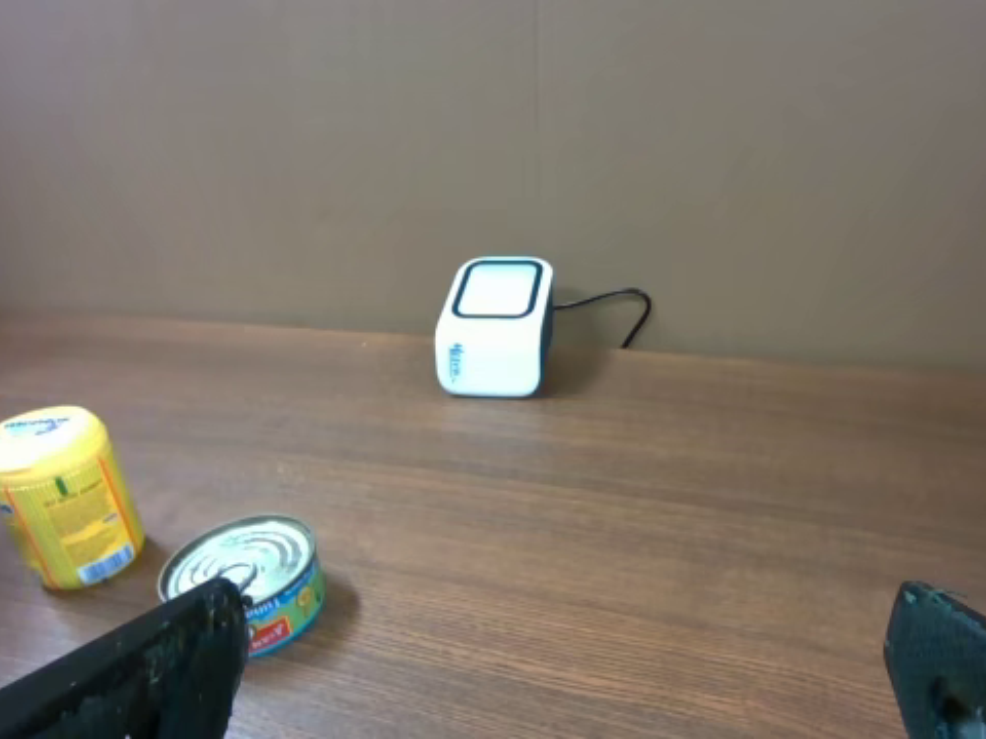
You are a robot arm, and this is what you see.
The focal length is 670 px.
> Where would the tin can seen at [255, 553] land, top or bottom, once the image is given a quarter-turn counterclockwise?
bottom
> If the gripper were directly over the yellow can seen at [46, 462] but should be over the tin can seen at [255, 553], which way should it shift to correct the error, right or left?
right
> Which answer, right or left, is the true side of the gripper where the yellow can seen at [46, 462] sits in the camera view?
left
